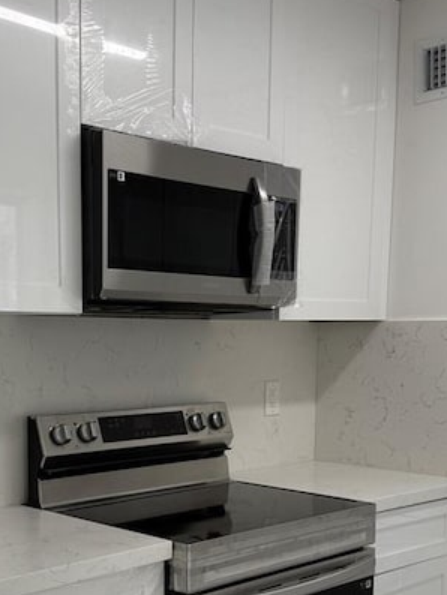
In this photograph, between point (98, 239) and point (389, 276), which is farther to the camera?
point (389, 276)

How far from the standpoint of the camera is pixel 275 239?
2550 millimetres

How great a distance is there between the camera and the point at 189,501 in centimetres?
245

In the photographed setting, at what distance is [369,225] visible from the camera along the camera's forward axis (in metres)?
3.04

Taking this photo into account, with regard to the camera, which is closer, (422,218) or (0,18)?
(0,18)

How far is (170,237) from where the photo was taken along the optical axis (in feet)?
7.46

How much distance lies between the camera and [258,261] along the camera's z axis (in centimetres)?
247

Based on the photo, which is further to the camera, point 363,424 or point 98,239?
point 363,424

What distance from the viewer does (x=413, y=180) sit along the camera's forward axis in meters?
3.10

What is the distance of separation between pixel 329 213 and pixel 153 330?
2.16 ft

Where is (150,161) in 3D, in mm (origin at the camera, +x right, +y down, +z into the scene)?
(-176, -321, 2244)

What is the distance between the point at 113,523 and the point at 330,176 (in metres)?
1.32

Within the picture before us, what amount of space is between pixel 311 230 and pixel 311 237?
2 centimetres

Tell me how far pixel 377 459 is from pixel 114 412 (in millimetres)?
1040

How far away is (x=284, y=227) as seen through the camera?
2.61 m

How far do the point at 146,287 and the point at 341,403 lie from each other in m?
1.26

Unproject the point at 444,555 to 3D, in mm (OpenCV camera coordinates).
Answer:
(695, 807, 2807)

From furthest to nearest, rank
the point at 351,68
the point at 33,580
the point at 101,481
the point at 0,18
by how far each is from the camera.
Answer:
1. the point at 351,68
2. the point at 101,481
3. the point at 0,18
4. the point at 33,580

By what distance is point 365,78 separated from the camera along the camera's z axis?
3014 mm

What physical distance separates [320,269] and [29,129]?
44.1 inches

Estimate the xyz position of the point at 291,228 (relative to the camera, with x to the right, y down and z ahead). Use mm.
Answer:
(191, -189, 2639)

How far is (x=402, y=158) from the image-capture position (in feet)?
10.3

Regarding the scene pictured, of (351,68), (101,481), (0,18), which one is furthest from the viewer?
(351,68)
